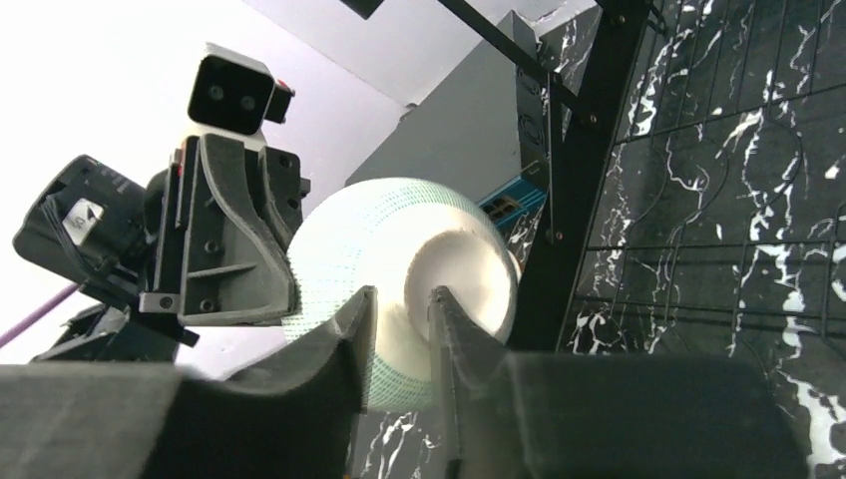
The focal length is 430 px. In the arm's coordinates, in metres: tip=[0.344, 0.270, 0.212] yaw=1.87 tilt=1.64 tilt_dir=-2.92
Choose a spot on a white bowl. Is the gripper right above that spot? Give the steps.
White bowl: at (397, 237)
Where the gripper would land: (400, 295)
Error right in the picture ~ 0.005 m
Error up in the picture ~ 0.020 m
Picture right, in the arm's axes = (cos(yaw), sin(yaw)) = (cos(1.87), sin(1.87)) = (-0.295, 0.956)
Picture up, in the arm's axes = (-sin(yaw), cos(yaw)) = (-0.956, -0.295)
Move = error right * picture right + error up * picture up = 0.005 * (-0.295, 0.956) + 0.020 * (-0.956, -0.295) = (-0.021, -0.001) m
Goal = tip + move = (0.344, 0.270) + (-0.021, -0.001) = (0.323, 0.269) m
Length of the move = sqrt((-0.021)**2 + (-0.001)**2) = 0.021 m
Lined up (within 0.02 m)? 0.021 >= 0.02, so no
